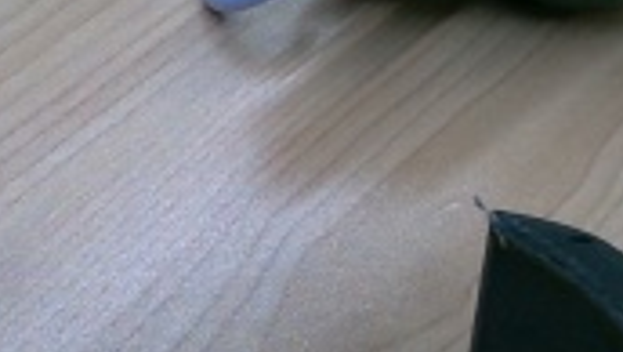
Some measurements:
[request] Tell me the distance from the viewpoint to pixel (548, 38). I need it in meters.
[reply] 0.158 m
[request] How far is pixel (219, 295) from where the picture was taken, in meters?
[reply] 0.122 m
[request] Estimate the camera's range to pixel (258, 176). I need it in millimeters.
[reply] 135 mm
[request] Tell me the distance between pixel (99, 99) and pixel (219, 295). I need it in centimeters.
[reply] 4.5 cm
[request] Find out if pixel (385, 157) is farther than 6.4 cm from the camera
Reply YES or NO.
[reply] YES
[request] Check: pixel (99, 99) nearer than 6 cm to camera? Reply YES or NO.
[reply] NO
